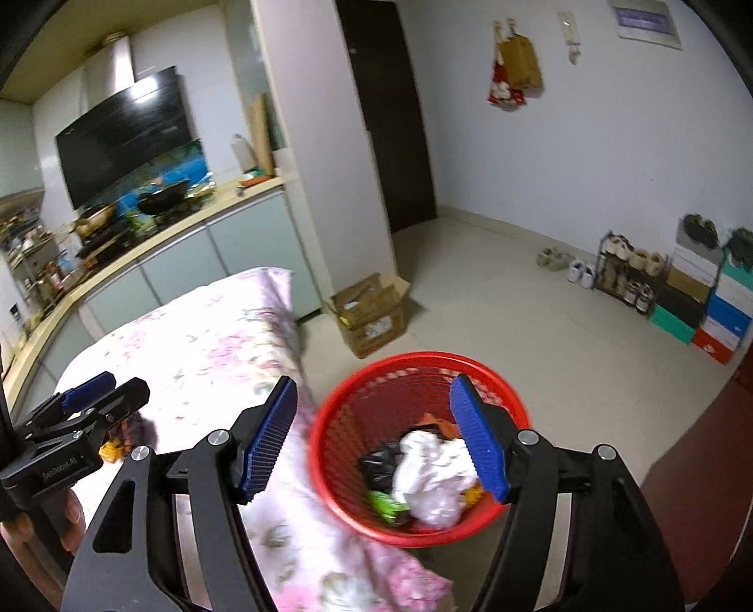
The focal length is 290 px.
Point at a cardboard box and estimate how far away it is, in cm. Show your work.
Pixel: (367, 311)
Endpoints: (361, 281), (391, 340)
Apparent size = √((391 − 361)² + (340 − 281)²) = 66 px
Actual size ≈ 29.3 cm
Distance = focal length × actual size ÷ apparent size = 290 × 29.3 ÷ 66 = 128.7 cm
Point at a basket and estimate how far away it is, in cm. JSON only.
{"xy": [385, 398], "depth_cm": 33.0}
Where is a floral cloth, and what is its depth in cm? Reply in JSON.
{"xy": [210, 353], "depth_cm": 36.4}
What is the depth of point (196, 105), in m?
1.119
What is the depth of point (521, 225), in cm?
181.6
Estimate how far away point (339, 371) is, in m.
1.225
